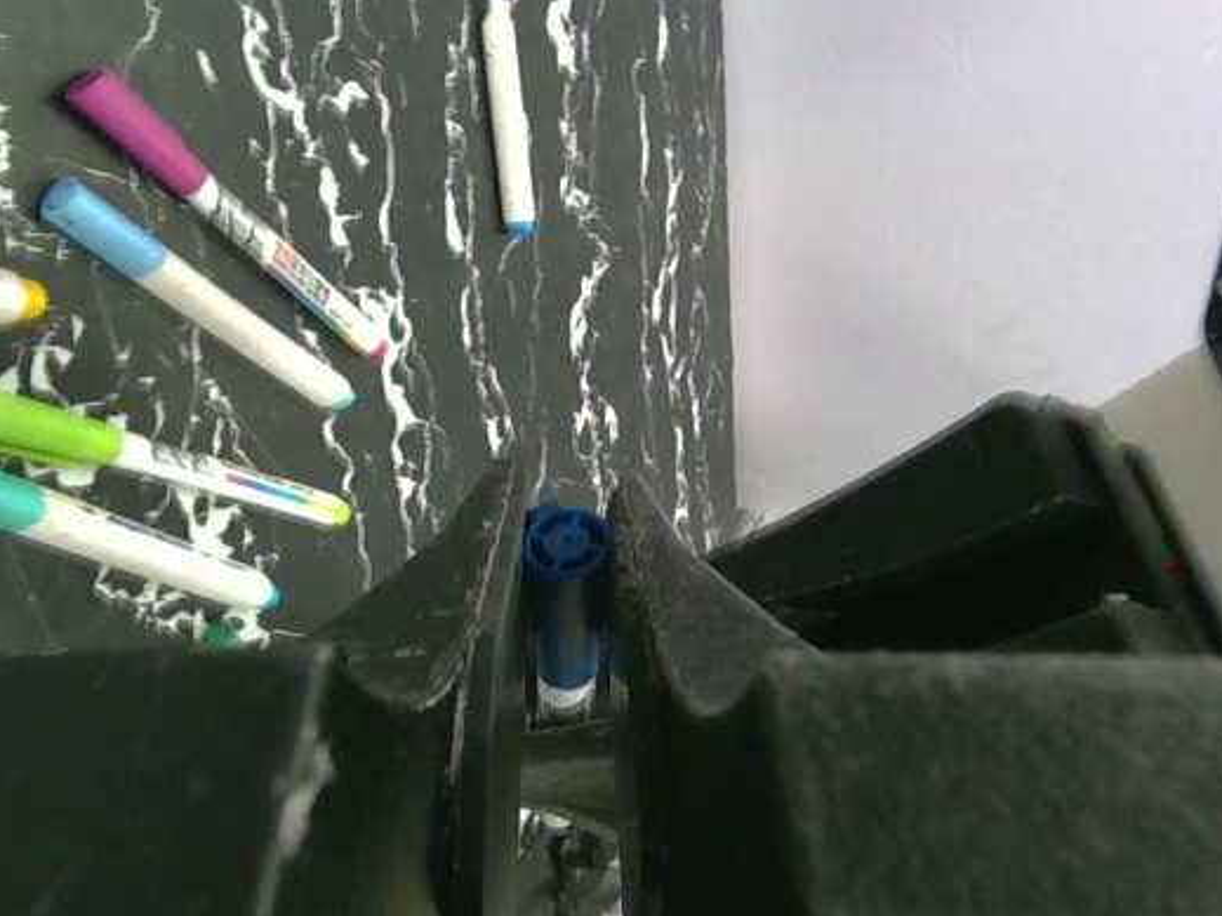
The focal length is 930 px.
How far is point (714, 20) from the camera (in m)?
0.630
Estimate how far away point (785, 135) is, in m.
0.690
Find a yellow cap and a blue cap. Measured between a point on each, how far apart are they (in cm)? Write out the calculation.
Yellow cap: pixel (34, 290), depth ≈ 22.0 cm
Blue cap: pixel (102, 227), depth ≈ 23.5 cm
Offset across the image ≈ 1.9 cm
Depth offset = 23.5 - 22.0 = 1.5 cm
Total distance = √(offset across the image² + depth offset²) = √(1.9² + 1.5²) = 2.4 cm
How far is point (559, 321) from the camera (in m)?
0.474
